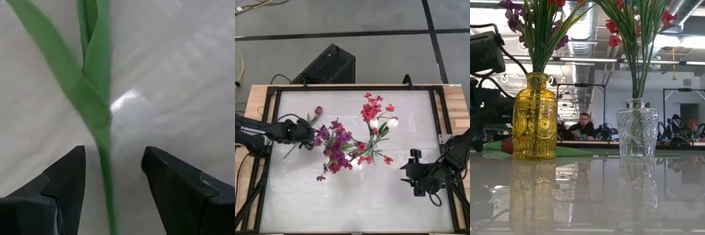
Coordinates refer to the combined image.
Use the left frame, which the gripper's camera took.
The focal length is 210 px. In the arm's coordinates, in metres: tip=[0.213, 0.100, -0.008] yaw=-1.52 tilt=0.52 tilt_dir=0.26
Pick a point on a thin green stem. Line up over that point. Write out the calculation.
Thin green stem: at (106, 186)
Going straight down, the gripper lands at: (116, 156)
Error right in the image ≈ -0.006 m
Error up in the image ≈ -0.016 m
Image right, in the arm's axes = (cos(yaw), sin(yaw)) = (cos(-1.52), sin(-1.52)) = (0.051, -0.999)
Image up, in the arm's axes = (-sin(yaw), cos(yaw)) = (0.999, 0.051)
Move = error right * image right + error up * image up = -0.006 * (0.051, -0.999) + (-0.016) * (0.999, 0.051) = (-0.016, 0.005) m
Target = tip + move = (0.213, 0.100) + (-0.016, 0.005) = (0.197, 0.105) m
Distance to move = sqrt((-0.016)^2 + 0.005^2) = 0.017 m
Already lined up (within 0.02 m)? 0.017 < 0.02, so yes
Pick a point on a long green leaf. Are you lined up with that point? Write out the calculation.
Long green leaf: at (62, 59)
Going straight down, the gripper lands at: (116, 156)
Error right in the image ≈ -0.031 m
Error up in the image ≈ 0.058 m
Image right, in the arm's axes = (cos(yaw), sin(yaw)) = (cos(-1.52), sin(-1.52)) = (0.051, -0.999)
Image up, in the arm's axes = (-sin(yaw), cos(yaw)) = (0.999, 0.051)
Move = error right * image right + error up * image up = -0.031 * (0.051, -0.999) + 0.058 * (0.999, 0.051) = (0.056, 0.034) m
Target = tip + move = (0.213, 0.100) + (0.056, 0.034) = (0.269, 0.134) m
Distance to move = sqrt(0.056^2 + 0.034^2) = 0.066 m
Lined up (within 0.02 m)? 0.066 >= 0.02, so no
